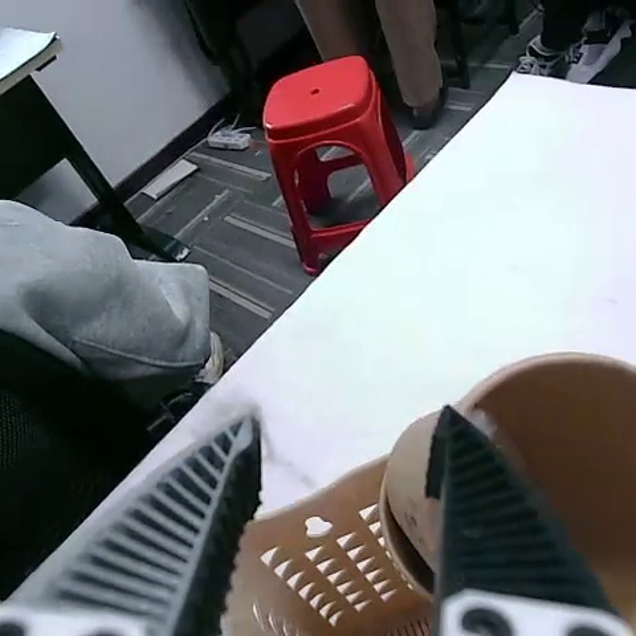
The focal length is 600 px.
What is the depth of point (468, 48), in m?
1.98
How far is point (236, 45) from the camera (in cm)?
205.0
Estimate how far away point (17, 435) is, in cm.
48.5
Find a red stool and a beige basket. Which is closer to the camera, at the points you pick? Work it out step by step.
Red stool: at (327, 121), depth ~ 127.0 cm
Beige basket: at (309, 583), depth ~ 29.0 cm
Compare the depths: 29.0 < 127.0
Answer: beige basket
